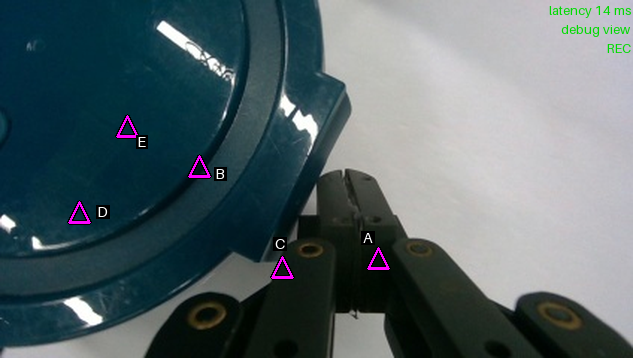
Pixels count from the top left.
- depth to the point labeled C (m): 0.07
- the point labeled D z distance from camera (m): 0.09
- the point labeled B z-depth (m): 0.09
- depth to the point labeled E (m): 0.09
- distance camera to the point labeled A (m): 0.08
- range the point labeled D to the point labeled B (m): 0.03
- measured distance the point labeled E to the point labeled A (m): 0.08
